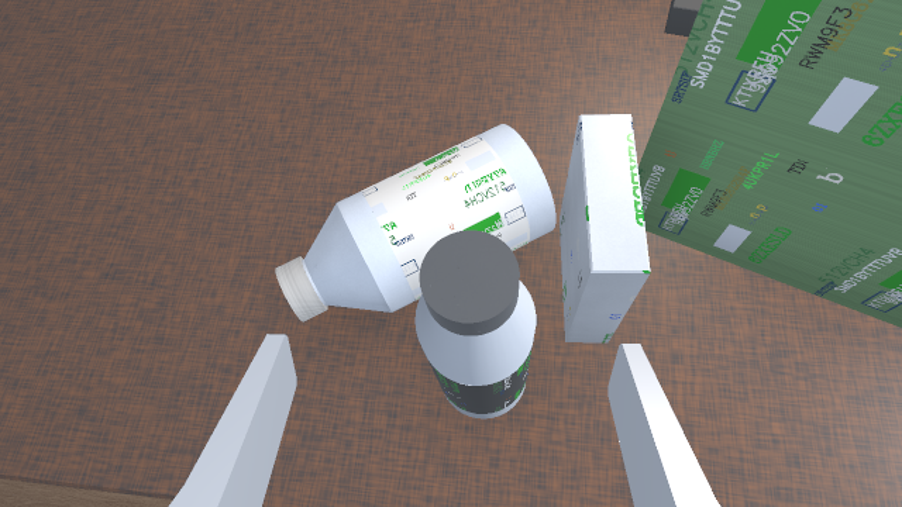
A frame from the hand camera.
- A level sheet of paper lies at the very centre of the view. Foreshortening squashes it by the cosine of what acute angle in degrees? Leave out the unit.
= 25
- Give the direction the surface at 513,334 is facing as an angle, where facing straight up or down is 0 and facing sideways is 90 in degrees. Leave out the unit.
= 71
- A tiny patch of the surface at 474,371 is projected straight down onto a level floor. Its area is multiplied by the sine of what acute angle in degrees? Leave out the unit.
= 16
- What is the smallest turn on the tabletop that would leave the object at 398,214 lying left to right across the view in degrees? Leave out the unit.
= 27
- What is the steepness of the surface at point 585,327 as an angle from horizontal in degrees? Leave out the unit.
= 90
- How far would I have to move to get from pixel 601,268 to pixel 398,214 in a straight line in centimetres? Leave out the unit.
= 9.8
